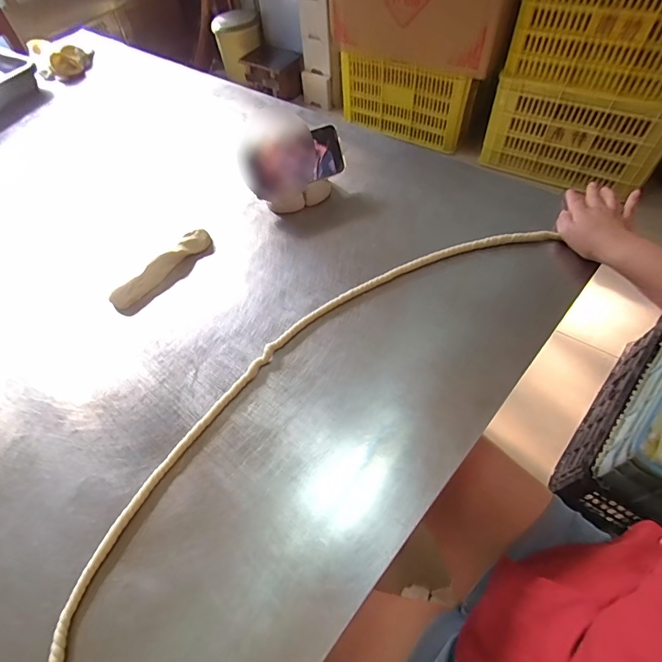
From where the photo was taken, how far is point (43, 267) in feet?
2.052

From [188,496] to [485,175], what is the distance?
27.79 inches

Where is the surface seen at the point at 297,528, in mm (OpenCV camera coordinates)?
(-34, 195, 368)

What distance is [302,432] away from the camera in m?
0.425

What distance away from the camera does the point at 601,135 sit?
1.733m

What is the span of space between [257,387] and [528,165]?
6.251 ft

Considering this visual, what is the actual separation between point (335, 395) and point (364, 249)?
0.247 metres

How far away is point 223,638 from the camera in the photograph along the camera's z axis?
31.3 cm

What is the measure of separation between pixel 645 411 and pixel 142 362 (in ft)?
3.170

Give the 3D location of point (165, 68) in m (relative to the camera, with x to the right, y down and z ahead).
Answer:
(-0.451, -0.701, 1.075)

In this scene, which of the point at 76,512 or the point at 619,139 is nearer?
the point at 76,512

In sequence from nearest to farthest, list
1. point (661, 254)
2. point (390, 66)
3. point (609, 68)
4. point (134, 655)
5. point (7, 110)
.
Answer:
point (134, 655), point (661, 254), point (7, 110), point (609, 68), point (390, 66)

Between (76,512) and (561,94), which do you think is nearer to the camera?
(76,512)

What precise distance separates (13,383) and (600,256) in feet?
2.641

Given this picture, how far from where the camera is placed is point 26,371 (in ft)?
1.615

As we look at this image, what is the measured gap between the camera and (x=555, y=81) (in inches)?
67.40

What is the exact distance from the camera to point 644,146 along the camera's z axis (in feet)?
5.605

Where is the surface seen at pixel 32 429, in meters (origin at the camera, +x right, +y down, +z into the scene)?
(-0.359, 0.120, 0.439)

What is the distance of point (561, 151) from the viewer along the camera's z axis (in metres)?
1.807

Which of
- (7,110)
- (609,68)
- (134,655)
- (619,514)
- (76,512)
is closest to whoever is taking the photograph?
(134,655)

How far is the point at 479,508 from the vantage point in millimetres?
497

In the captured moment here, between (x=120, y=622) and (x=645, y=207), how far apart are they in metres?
2.372

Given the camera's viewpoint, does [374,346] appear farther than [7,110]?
No
